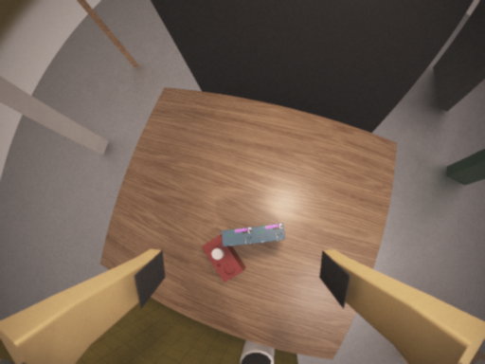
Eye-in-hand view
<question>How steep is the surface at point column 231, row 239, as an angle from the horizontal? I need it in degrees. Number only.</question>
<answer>0</answer>
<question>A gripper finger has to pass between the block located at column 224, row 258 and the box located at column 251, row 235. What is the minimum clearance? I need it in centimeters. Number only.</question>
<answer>2</answer>
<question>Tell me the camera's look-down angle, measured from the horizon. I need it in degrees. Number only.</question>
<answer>75</answer>
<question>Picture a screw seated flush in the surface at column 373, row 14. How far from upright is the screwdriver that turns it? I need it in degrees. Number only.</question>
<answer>90</answer>
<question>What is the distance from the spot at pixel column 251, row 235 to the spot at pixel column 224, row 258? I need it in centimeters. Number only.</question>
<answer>15</answer>
